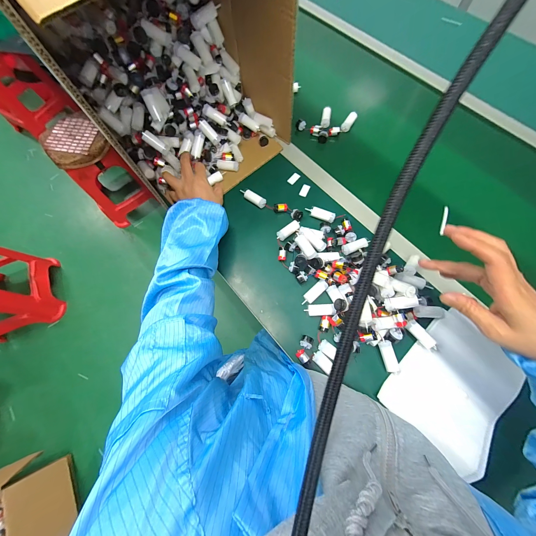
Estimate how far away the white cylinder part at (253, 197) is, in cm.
50.2
